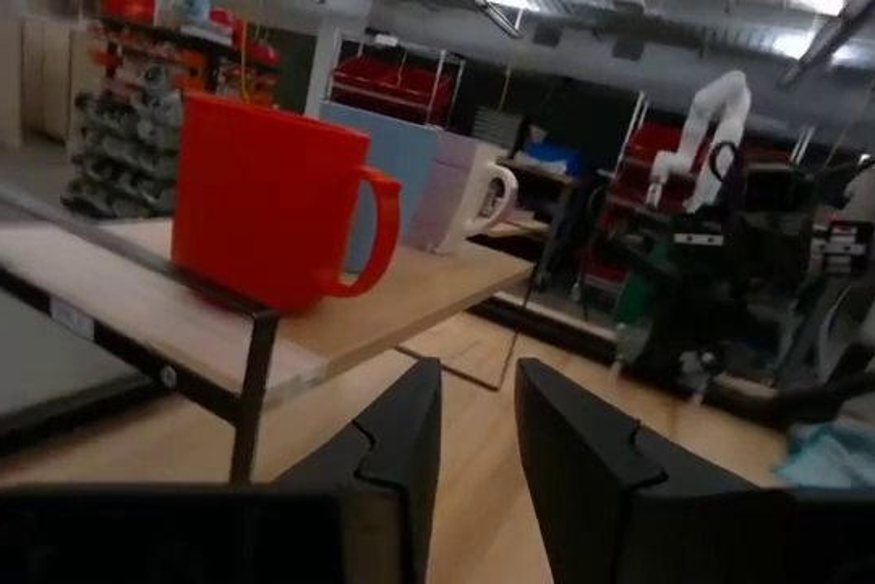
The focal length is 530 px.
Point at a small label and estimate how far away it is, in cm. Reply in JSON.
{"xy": [67, 315], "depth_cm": 21.4}
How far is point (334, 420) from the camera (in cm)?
43.3
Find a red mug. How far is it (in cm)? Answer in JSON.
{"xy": [271, 172], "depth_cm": 21.9}
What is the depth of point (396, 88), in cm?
506.5
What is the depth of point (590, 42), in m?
4.619
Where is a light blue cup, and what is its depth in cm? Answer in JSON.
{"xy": [401, 153], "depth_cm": 34.5}
